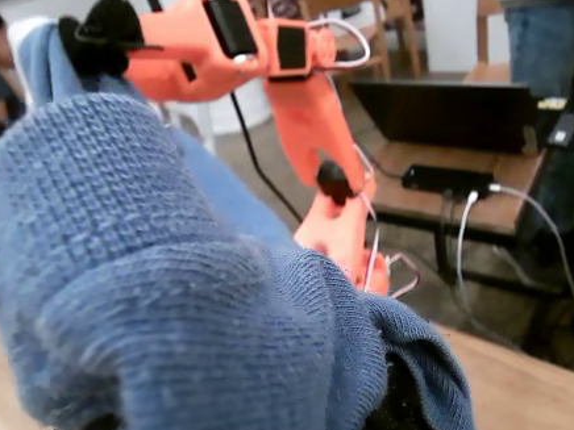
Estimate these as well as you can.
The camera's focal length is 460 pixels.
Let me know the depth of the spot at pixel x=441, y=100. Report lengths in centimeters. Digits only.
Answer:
69.8
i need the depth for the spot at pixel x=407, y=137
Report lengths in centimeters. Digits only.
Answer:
85.1
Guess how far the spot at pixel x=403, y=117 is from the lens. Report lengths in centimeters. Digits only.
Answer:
78.9
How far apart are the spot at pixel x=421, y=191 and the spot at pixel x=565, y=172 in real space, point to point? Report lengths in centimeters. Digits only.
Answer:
54.2
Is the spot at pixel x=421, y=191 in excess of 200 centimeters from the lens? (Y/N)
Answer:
N
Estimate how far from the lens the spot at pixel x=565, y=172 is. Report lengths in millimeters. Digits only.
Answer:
1080
